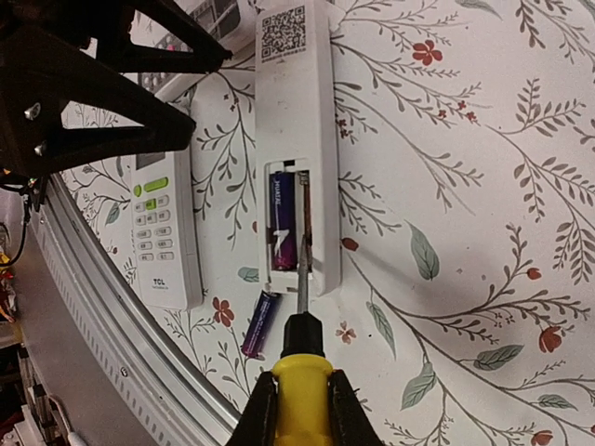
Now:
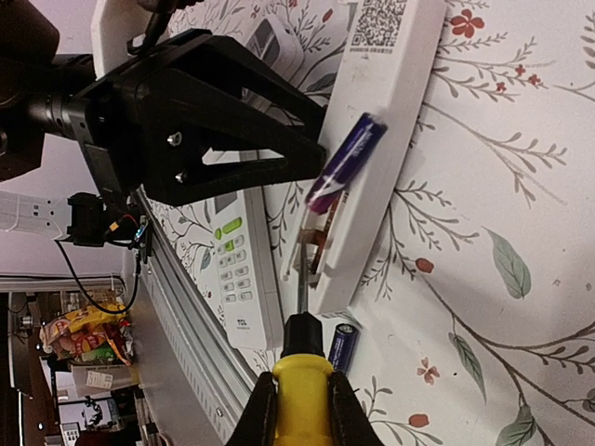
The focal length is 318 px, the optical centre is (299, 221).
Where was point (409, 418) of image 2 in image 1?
hidden
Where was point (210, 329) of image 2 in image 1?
[113, 285]
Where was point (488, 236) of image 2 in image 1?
[409, 228]
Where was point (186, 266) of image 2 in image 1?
[88, 218]
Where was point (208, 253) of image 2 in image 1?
[117, 207]
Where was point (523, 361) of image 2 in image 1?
[428, 328]
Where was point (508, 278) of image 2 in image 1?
[420, 262]
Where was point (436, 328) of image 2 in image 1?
[355, 297]
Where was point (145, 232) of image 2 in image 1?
[40, 178]
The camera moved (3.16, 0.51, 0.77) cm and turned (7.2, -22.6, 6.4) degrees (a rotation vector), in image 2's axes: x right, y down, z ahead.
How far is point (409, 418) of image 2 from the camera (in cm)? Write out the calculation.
Match in image 1: hidden, so can't triangulate
Estimated depth ≈ 11.8 cm
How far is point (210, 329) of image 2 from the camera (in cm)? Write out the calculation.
Match in image 1: (113, 285)
Lens distortion: too large to triangulate
Estimated depth ≈ 28.0 cm
